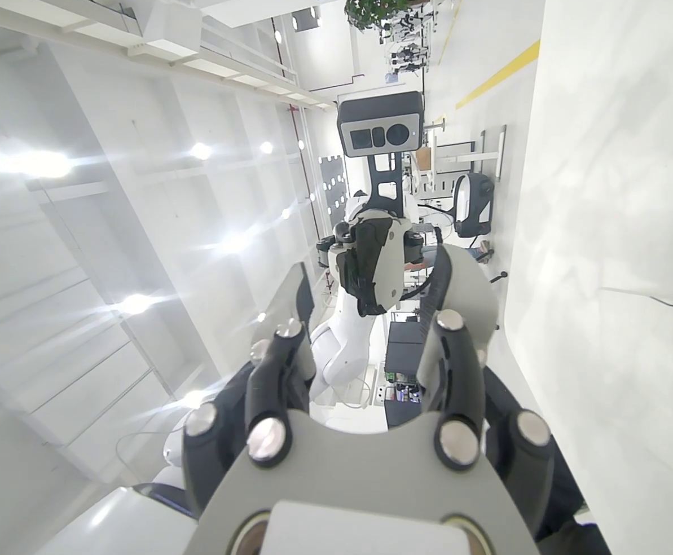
<question>distance from the spot at pixel (202,49) to the spot at pixel (493,169)?
A) 8.23 m
B) 14.22 m
C) 4.76 m</question>
<answer>C) 4.76 m</answer>
<question>Say which is nearer to the lens: the spot at pixel (161,330) or the spot at pixel (474,101).
A) the spot at pixel (161,330)
B) the spot at pixel (474,101)</question>
<answer>B) the spot at pixel (474,101)</answer>
<question>quick q: the spot at pixel (639,23) farther from cam than the spot at pixel (202,49)?
A) Yes
B) No</question>
<answer>B) No</answer>
